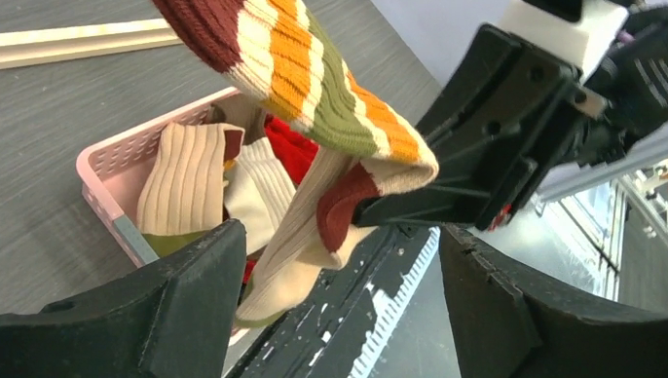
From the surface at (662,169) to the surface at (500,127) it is 133.0 centimeters.
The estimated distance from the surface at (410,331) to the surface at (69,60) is 53.2 centimeters.
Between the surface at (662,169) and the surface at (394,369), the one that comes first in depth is the surface at (394,369).
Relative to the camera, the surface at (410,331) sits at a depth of 58.1 centimeters.
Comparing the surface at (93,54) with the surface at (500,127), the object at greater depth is the surface at (93,54).
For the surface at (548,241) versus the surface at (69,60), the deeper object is the surface at (548,241).
